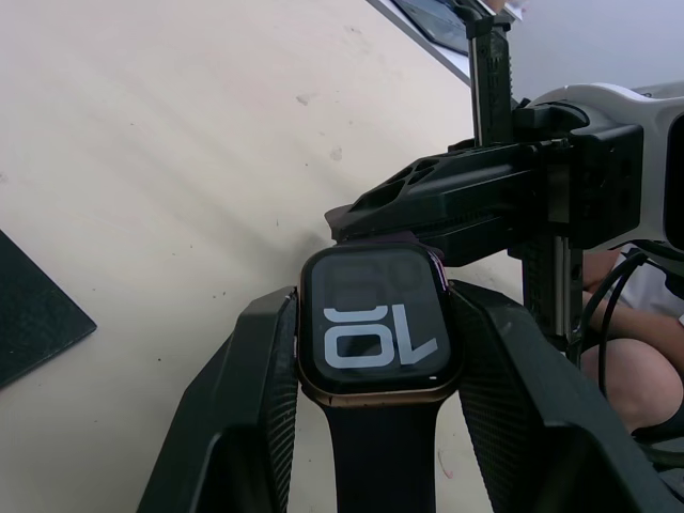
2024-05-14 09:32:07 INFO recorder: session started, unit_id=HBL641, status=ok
Prompt: Camera-to-point at [612, 217] range?
Response: about 12.7 centimeters

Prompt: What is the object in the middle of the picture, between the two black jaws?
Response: It is a smartwatch with a dark band.

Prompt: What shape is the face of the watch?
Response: It is a square with rounded corners.

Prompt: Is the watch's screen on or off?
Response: It's on.

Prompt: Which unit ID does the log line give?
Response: HBL641

